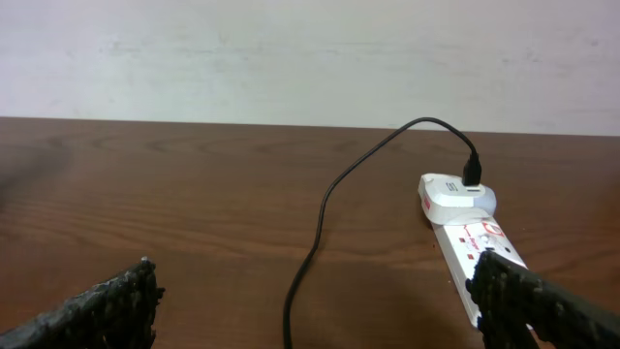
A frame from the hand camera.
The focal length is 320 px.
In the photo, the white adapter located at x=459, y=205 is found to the right of the gripper.
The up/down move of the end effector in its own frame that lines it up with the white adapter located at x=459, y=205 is 8.9 cm down.
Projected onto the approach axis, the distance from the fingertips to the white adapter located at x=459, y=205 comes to 20.4 cm.
